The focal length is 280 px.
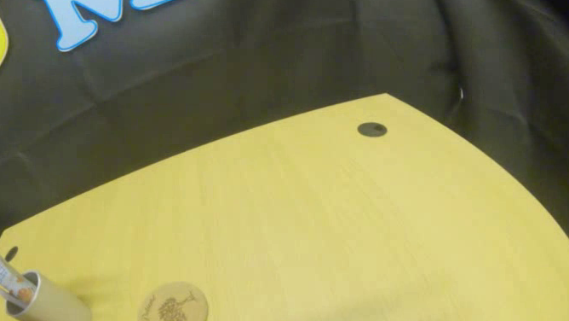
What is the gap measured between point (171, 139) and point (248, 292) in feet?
1.545

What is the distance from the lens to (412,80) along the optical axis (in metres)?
0.653

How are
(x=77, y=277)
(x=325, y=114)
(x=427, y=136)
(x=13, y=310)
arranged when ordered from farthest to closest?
(x=325, y=114) > (x=427, y=136) > (x=77, y=277) > (x=13, y=310)

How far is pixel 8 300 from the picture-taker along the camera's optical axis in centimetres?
14.1

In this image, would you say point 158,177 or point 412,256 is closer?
point 412,256

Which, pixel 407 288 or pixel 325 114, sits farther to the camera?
pixel 325 114

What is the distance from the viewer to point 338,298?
23.0 cm

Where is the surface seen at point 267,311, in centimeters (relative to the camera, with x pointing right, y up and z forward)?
(-1.1, -16.2, 22.7)

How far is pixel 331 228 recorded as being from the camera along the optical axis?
12.34 inches

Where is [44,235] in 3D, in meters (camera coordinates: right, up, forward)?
(-0.507, -0.156, 0.398)

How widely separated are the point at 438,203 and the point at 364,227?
11.5 centimetres

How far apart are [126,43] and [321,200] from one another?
1.716 ft

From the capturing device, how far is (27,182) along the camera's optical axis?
51.2 cm

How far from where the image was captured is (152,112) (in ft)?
1.839

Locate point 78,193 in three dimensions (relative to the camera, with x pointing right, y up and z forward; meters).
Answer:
(-0.553, -0.077, 0.588)

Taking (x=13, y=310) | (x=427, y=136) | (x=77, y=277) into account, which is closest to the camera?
(x=13, y=310)

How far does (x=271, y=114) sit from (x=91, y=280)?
20.76 inches

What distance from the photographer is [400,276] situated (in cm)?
24.0

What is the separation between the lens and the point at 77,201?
49.1 centimetres

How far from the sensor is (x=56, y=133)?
502 mm

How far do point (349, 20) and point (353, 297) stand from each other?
617 mm

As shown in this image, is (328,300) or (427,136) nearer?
(328,300)

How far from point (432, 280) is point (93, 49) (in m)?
0.732
